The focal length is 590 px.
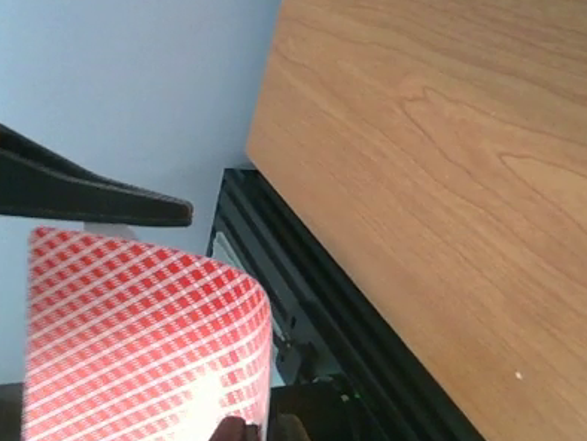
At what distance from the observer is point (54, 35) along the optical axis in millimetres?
469

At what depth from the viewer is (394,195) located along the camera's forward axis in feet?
1.159

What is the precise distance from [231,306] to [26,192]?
0.064 metres

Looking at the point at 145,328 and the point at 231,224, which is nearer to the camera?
the point at 145,328

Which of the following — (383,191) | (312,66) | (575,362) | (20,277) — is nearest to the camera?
(575,362)

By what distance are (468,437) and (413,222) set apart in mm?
119

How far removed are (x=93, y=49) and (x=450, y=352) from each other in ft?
1.233

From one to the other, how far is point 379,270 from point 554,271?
0.411 feet

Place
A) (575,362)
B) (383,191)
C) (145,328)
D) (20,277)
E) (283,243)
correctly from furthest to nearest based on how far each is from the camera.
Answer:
(20,277) → (283,243) → (383,191) → (575,362) → (145,328)

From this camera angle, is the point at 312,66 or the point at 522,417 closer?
the point at 522,417

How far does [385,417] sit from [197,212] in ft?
1.092

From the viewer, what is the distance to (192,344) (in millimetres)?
109

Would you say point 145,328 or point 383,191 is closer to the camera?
point 145,328

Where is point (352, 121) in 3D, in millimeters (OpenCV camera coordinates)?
(38, -66, 394)

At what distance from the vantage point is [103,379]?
0.115 meters

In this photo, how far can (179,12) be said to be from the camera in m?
0.501

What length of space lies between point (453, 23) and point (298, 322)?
0.775 ft

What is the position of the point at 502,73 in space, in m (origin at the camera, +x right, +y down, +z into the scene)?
(0.098, -0.069, 0.283)

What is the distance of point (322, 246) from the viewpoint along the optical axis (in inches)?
17.87

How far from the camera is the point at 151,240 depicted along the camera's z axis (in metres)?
0.617

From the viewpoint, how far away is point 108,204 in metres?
0.143

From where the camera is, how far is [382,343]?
372 millimetres

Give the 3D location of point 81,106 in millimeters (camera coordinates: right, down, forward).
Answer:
(-188, -101, 508)
